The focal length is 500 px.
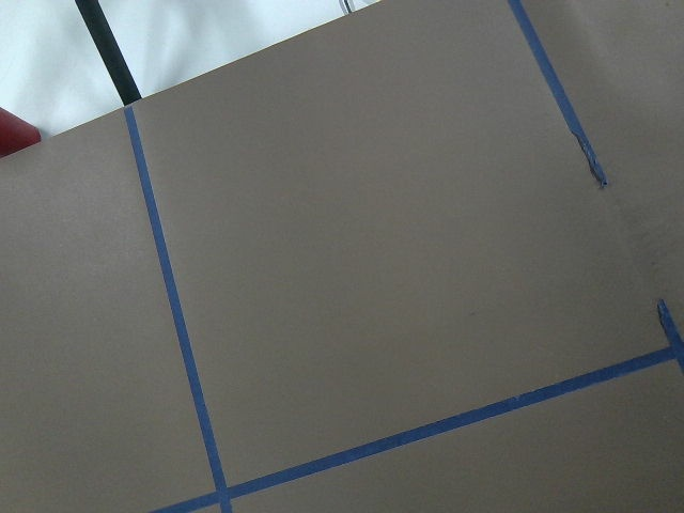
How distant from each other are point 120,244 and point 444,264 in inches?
12.65

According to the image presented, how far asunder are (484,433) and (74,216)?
453mm

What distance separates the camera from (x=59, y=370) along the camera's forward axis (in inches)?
19.23

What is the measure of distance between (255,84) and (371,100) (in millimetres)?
121

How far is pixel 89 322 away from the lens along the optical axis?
0.492 m

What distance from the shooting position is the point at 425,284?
0.443 m

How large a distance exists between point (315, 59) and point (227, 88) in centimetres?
9.6

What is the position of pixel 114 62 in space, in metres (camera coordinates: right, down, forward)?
(-0.268, -0.232, 0.584)

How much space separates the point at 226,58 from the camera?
620 millimetres

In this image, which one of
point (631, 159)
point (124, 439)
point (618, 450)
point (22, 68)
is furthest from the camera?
point (22, 68)

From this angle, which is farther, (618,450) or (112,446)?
(112,446)

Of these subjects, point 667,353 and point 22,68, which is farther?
point 22,68

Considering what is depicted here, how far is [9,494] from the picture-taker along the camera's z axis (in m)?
0.474

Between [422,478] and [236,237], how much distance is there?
27.4cm

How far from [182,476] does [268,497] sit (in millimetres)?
83

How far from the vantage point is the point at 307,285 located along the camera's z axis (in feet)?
1.514

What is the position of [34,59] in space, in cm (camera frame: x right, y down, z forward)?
(-43.1, -28.0, 69.2)

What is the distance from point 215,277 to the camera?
479 mm

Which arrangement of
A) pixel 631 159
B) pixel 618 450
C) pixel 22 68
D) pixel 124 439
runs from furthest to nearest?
pixel 22 68 > pixel 124 439 > pixel 631 159 > pixel 618 450

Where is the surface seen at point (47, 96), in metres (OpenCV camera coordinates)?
(-0.401, -0.222, 0.674)

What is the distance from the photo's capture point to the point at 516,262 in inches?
17.06

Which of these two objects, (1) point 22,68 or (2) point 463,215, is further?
(1) point 22,68

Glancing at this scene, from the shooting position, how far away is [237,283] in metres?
0.474
